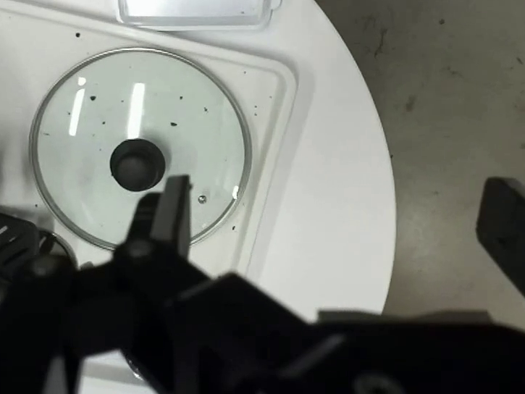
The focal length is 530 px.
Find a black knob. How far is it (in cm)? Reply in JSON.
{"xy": [137, 159], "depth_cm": 55.0}
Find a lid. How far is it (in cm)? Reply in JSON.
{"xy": [140, 119], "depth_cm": 59.0}
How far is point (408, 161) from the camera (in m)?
1.41
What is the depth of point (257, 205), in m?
0.62
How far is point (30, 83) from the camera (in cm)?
57.8
